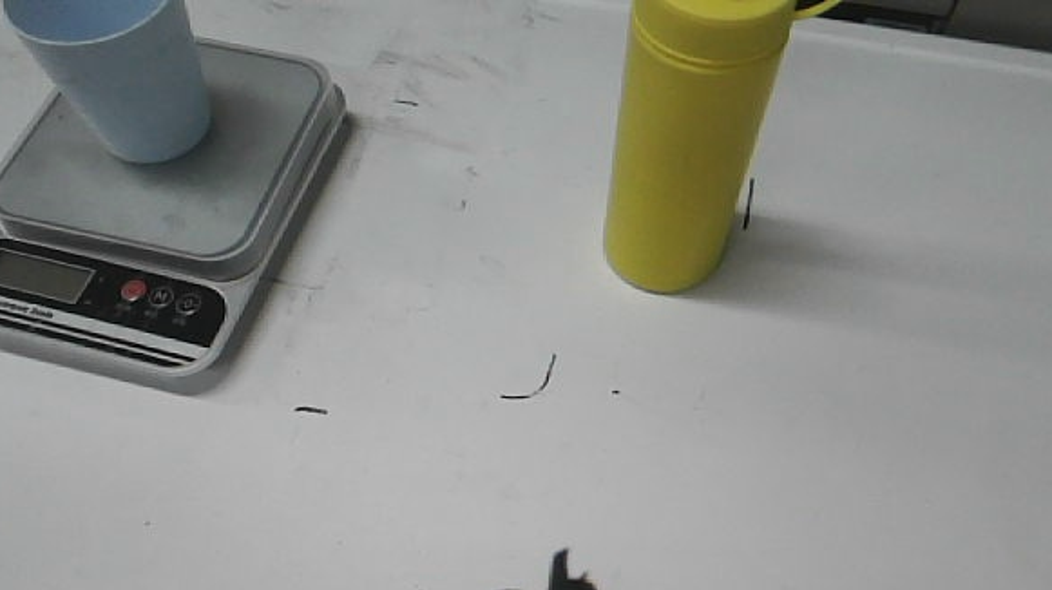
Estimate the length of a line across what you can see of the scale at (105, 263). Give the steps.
Actual size ~ 15.0 cm
Opposite edges: (23, 135), (274, 265)
Size in pixels = sqrt((274 - 23)**2 + (265 - 135)**2) = 283 px
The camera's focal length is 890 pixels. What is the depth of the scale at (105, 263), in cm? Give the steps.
Distance from the camera = focal length * actual size / size in pixels = 890 * 15.0 / 283 = 47.2 cm
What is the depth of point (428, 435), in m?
0.424
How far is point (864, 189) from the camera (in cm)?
50.4
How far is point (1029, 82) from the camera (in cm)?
54.6
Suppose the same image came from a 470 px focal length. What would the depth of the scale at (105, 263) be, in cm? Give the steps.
Distance from the camera = focal length * actual size / size in pixels = 470 * 15.0 / 283 = 24.9 cm
